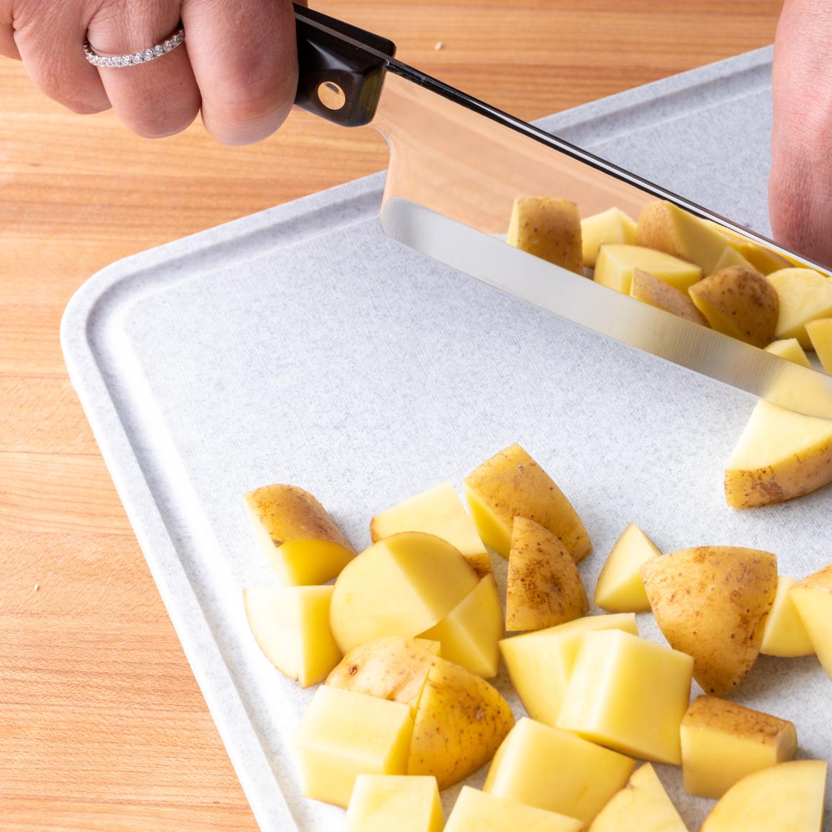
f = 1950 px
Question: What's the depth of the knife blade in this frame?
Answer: 46.6 cm

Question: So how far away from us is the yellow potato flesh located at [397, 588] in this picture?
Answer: 43.7 cm

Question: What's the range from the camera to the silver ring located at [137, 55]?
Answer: 42.7 cm

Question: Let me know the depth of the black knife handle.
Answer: 44.7 cm

